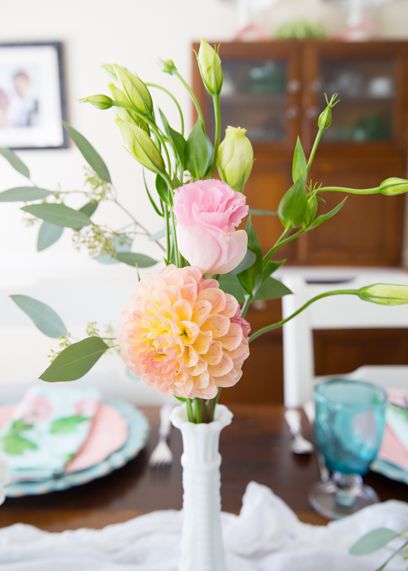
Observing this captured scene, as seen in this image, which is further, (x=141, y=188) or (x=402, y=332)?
(x=141, y=188)

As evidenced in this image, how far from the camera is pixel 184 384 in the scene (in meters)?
0.29

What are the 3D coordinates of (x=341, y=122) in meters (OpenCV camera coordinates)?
(0.70, -0.83, 2.34)

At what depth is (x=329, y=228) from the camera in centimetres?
232

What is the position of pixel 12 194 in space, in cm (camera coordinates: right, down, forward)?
(-17, -8, 41)

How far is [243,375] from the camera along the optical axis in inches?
81.4

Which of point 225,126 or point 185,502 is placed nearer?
point 185,502

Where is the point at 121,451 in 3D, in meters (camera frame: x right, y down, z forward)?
(-0.12, 0.25, 0.69)

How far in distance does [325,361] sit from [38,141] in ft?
6.36

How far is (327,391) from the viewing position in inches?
26.3

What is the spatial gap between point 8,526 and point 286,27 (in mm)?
2309

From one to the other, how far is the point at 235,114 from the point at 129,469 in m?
2.04

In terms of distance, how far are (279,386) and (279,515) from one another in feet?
5.09

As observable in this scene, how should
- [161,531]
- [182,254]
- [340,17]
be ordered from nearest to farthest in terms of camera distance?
[182,254]
[161,531]
[340,17]

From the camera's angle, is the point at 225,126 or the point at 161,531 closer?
the point at 161,531

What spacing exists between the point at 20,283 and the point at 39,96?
3.41 feet

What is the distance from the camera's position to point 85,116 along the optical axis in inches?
101

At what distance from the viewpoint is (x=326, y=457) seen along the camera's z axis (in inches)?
23.9

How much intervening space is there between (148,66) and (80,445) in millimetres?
2291

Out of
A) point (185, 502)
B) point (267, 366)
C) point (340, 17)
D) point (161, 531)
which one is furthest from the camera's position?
point (340, 17)

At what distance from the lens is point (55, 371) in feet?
1.02

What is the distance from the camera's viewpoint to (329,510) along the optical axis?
23.2 inches

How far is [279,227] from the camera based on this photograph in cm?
232
